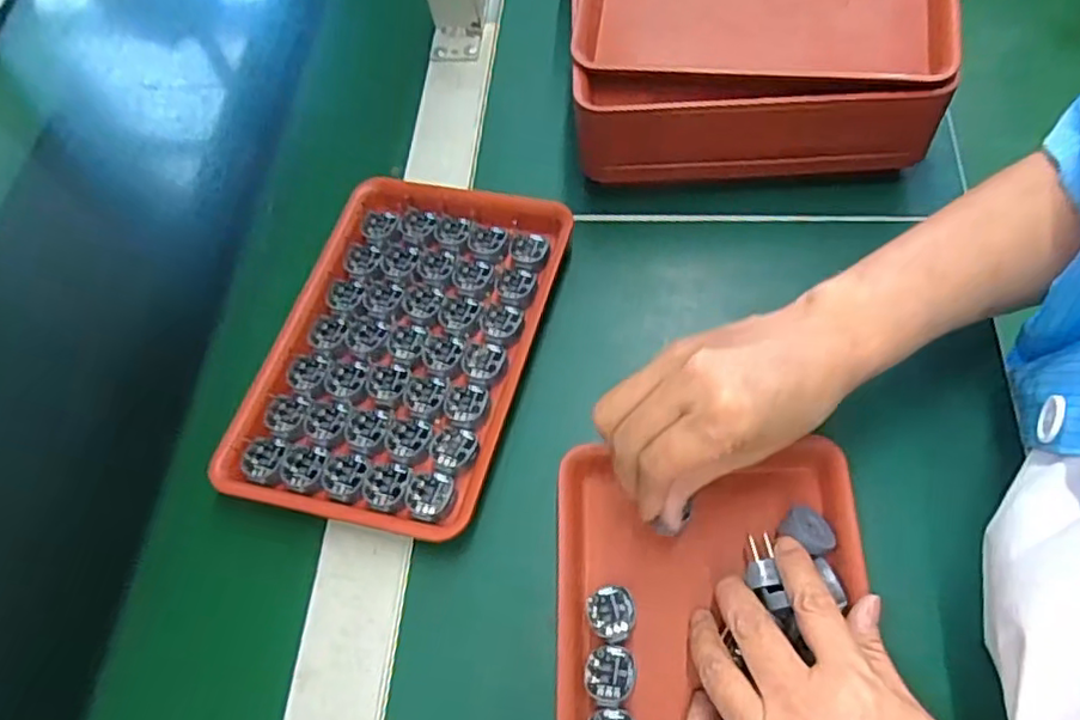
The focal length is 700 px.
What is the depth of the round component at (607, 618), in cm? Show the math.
Edges: (610, 585), (610, 644)
Actual span ≈ 3.1 cm
Span in pixels = 644 - 585 = 59 px
Depth = focal length × actual span / span in pixels = 700 × 3.1 / 59 = 36.8 cm
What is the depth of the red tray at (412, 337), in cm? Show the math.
Edges: (450, 187), (332, 521)
Actual span ≈ 22.2 cm
Span in pixels = √((450 - 332)² + (521 - 187)²) = 354 px
Depth = focal length × actual span / span in pixels = 700 × 22.2 / 354 = 43.9 cm
